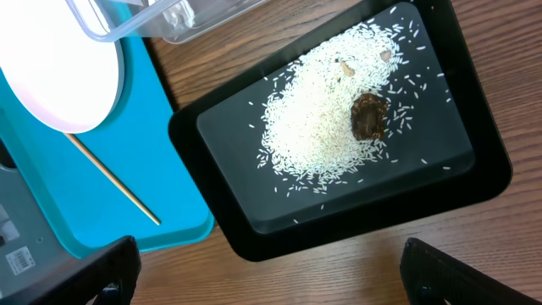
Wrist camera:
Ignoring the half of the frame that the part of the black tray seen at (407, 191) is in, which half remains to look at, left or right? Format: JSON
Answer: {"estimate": "left"}
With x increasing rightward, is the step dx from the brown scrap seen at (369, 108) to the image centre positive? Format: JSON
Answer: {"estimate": "no"}
